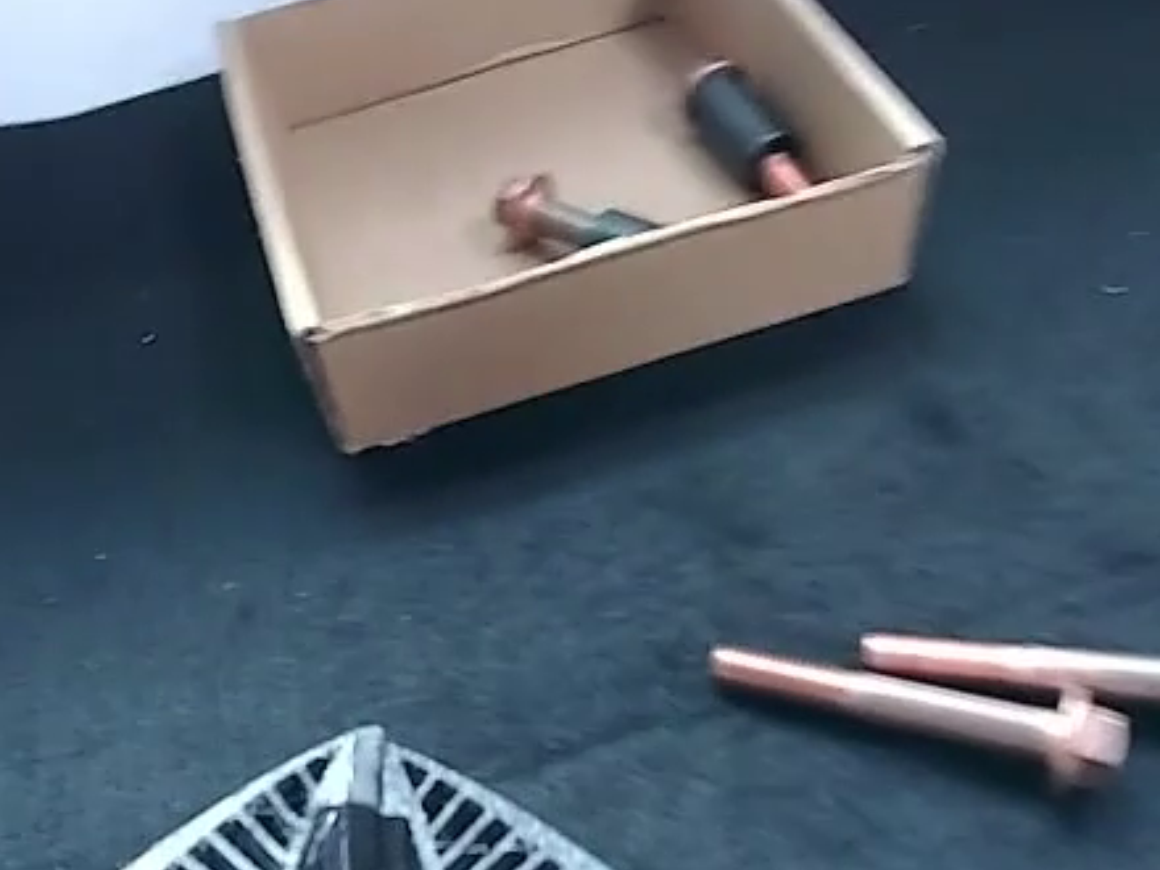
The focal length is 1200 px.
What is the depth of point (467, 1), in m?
0.374
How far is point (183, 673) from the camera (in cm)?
25.3
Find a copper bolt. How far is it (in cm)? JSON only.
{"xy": [1071, 736], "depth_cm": 21.1}
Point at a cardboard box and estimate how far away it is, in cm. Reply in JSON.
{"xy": [386, 104], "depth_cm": 37.5}
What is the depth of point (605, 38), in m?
0.385
